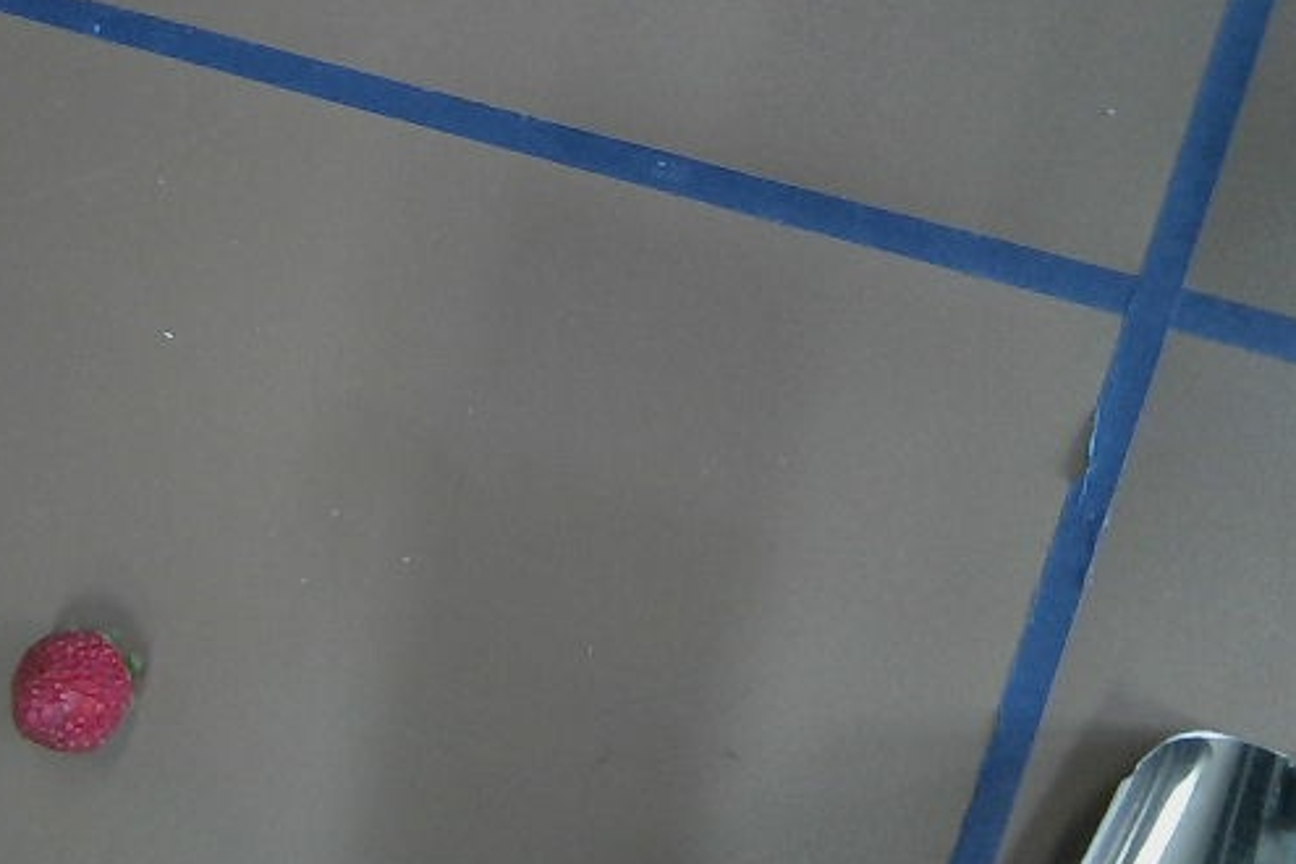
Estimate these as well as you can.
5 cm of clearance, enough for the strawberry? yes
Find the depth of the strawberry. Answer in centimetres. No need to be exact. 31 cm
